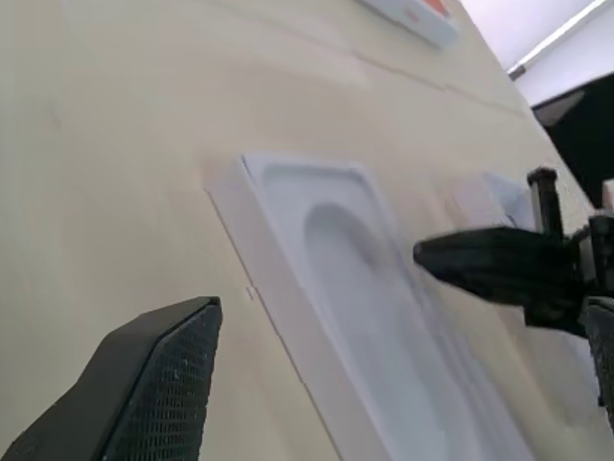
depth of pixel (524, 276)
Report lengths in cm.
The camera is 24.8cm from pixel (524, 276).
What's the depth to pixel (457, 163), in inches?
18.3in from the camera.
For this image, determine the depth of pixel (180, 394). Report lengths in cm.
Somewhere near 8.2cm.
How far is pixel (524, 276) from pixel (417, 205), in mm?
Close to 128mm.
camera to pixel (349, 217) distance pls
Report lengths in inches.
Estimated at 11.6in.
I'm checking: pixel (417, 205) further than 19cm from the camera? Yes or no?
Yes
